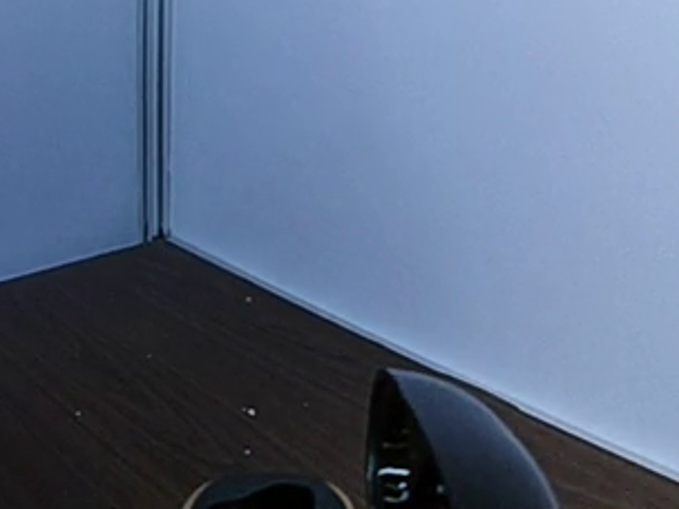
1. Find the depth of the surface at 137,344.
701mm
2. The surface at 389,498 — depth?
97mm
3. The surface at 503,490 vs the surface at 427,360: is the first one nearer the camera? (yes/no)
Yes
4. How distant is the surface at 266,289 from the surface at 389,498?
754mm
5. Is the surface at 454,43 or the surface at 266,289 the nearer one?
The surface at 454,43
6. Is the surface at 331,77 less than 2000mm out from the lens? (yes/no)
Yes
